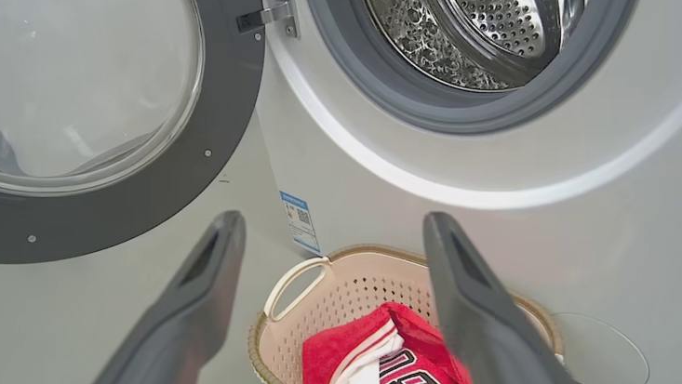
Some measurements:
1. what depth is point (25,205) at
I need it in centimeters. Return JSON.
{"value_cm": 42.9}
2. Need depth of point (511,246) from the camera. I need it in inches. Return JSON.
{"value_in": 19.1}
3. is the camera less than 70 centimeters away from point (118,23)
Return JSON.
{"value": true}
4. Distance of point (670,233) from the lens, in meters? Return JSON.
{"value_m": 0.380}
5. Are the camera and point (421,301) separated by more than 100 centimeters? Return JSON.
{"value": false}
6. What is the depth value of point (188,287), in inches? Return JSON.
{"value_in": 3.4}
